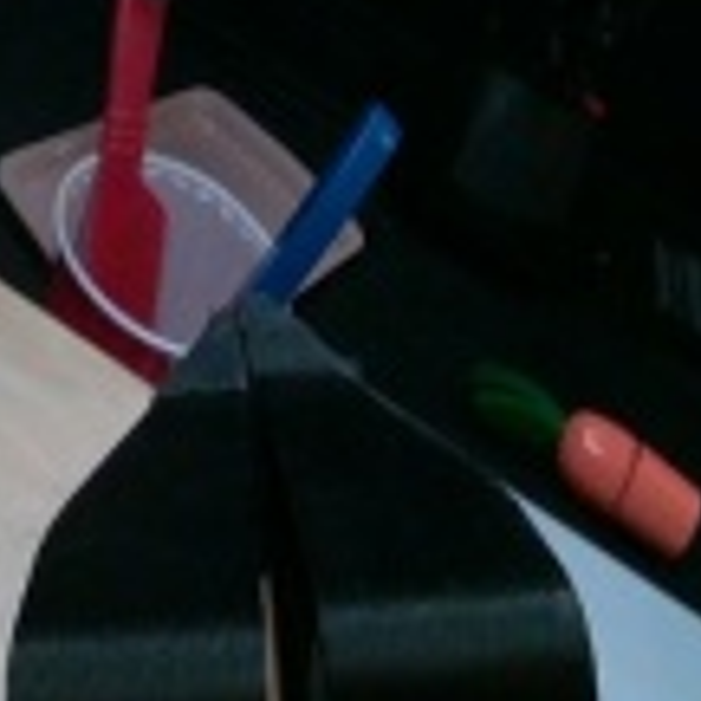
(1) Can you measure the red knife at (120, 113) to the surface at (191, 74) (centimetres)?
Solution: ~31.7 centimetres
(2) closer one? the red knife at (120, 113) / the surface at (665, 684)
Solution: The red knife at (120, 113) is in front.
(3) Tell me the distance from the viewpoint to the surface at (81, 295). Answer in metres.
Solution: I'd say 0.353 metres.
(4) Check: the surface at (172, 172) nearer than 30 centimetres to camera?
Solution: Nope.
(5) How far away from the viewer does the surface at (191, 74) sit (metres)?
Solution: Roughly 0.704 metres.
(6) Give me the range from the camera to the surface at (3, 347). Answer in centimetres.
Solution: It's about 31.1 centimetres away.
